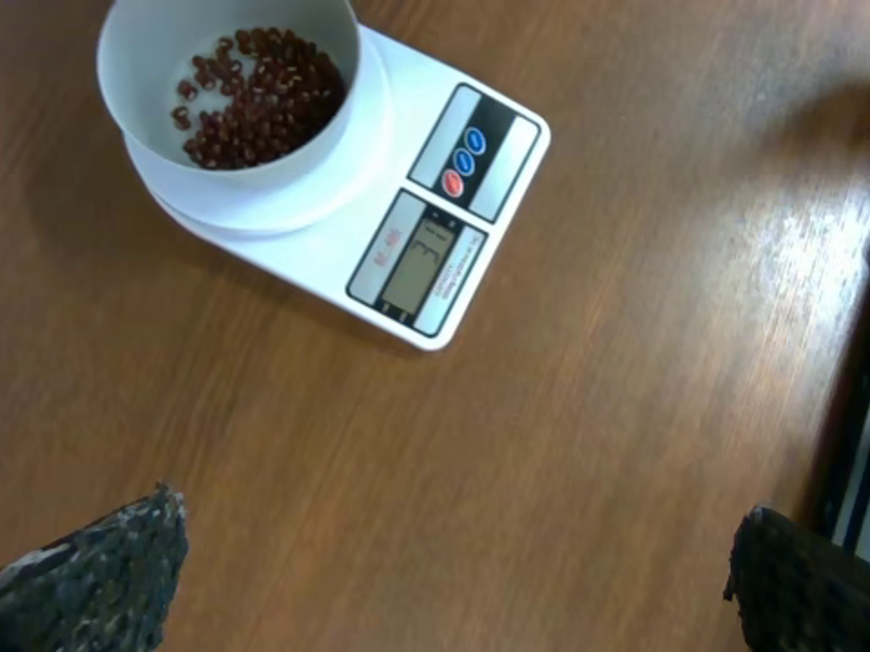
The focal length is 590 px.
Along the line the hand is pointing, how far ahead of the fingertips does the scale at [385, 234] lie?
Estimated 24.2 cm.
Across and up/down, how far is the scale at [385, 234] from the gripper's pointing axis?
Move 4.6 cm left and 2.4 cm down.
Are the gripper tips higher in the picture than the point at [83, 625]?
Yes.
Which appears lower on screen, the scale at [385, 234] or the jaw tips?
The jaw tips are lower in the picture.
